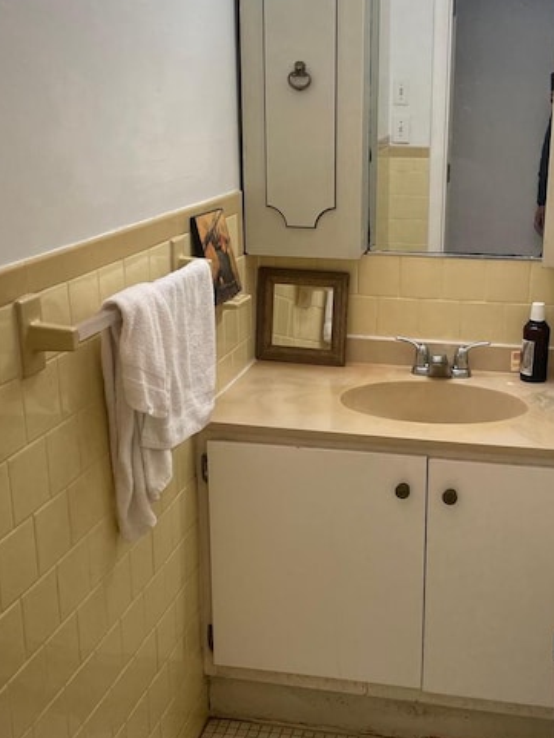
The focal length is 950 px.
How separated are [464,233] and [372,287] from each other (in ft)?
0.89

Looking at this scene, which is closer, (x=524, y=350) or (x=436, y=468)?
(x=436, y=468)

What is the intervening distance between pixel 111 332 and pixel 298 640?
0.96 metres

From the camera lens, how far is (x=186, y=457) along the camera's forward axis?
2.08 metres

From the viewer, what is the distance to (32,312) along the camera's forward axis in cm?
138

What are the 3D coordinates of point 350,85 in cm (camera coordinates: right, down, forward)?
(17, -67, 225)

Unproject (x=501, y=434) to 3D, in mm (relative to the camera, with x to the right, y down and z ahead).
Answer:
(473, 139, 1987)

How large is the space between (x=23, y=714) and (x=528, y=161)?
163 centimetres

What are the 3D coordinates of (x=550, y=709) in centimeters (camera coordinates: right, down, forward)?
(60, 75, 207)

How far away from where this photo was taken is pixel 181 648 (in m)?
2.12

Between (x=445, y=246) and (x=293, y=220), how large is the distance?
389mm

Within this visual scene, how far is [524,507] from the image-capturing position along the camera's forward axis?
1961mm

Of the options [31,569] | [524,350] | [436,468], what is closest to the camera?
[31,569]

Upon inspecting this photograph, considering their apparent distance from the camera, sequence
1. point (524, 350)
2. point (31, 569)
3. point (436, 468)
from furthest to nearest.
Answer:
point (524, 350) → point (436, 468) → point (31, 569)

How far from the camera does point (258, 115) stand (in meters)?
2.32

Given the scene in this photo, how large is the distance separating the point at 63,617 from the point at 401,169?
1.39 m

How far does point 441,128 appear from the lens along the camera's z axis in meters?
2.32

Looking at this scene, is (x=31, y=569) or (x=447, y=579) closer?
(x=31, y=569)

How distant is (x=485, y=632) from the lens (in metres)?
2.05

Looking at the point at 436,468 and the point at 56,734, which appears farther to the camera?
the point at 436,468

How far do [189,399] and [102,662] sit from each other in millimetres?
484

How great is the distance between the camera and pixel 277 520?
2.12m

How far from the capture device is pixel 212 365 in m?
1.86
